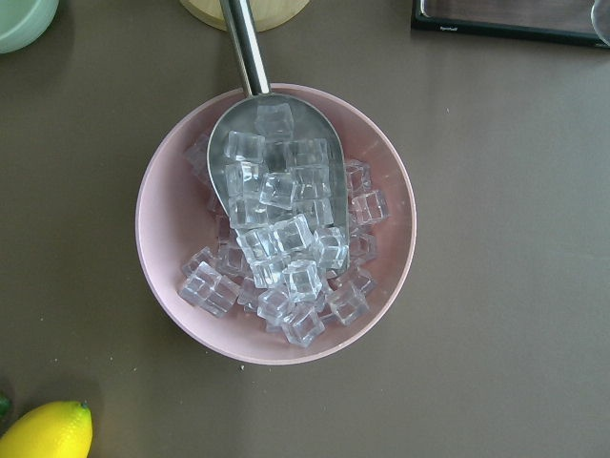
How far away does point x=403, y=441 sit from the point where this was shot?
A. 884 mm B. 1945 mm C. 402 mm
C
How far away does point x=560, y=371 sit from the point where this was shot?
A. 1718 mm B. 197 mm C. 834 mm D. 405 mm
D
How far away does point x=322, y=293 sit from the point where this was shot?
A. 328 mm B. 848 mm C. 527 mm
A
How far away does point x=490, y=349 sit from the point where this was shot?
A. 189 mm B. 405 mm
B
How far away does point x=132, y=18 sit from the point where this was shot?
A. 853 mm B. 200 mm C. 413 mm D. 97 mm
C
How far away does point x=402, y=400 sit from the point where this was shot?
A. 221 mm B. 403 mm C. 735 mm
B
